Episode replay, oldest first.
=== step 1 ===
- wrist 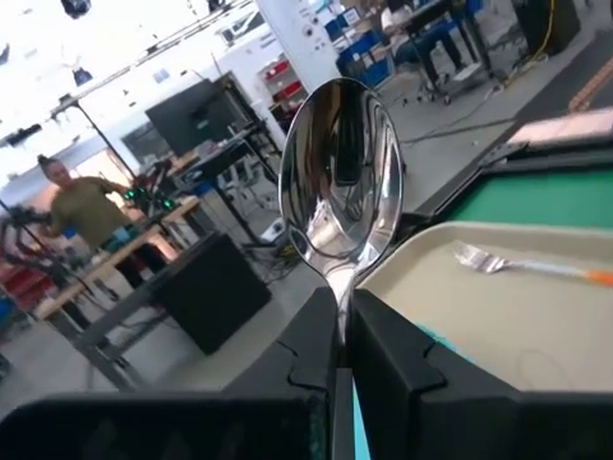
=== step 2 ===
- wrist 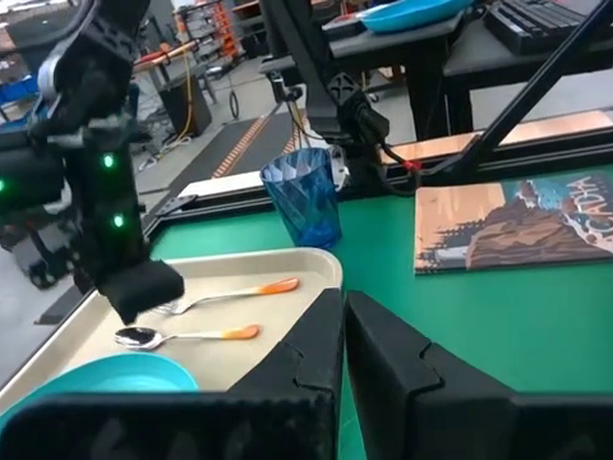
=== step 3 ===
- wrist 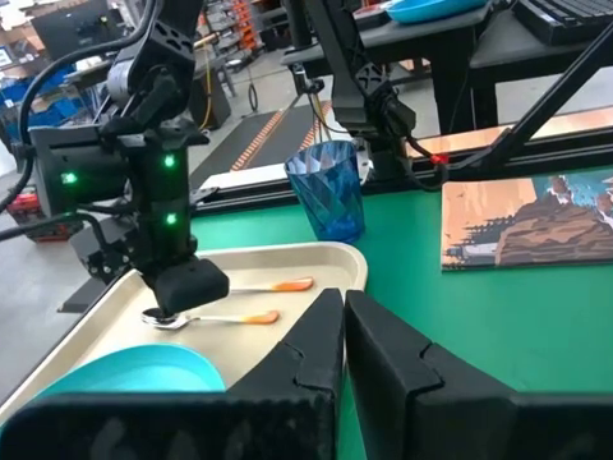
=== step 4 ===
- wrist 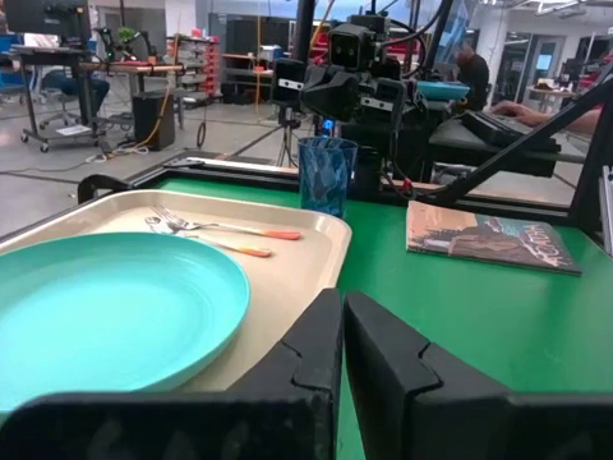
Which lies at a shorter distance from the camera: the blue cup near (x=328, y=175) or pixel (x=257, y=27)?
blue cup near (x=328, y=175)

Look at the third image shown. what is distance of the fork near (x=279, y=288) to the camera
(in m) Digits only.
0.49

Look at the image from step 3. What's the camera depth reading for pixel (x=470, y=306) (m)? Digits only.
0.39

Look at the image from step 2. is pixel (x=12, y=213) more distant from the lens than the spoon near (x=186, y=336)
Nope

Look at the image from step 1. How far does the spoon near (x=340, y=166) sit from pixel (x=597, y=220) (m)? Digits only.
0.44

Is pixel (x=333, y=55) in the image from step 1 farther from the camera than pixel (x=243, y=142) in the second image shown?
Yep

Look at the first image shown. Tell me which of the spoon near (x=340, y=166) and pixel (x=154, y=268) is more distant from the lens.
pixel (x=154, y=268)

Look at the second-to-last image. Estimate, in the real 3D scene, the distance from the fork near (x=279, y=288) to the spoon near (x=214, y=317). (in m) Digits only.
0.08

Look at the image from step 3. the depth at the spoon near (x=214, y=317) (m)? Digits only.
0.48

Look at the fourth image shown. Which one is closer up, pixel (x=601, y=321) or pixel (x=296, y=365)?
pixel (x=296, y=365)

